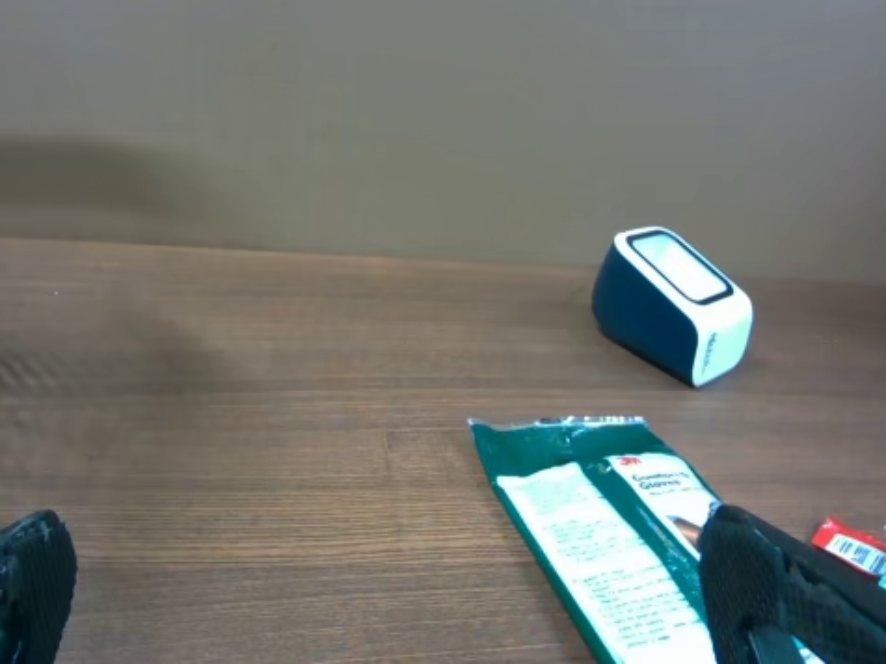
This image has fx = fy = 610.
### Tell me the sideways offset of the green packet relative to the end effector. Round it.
right: 12 centimetres

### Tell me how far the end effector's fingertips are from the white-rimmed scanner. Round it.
43 centimetres

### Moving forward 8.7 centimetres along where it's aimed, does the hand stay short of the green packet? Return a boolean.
true

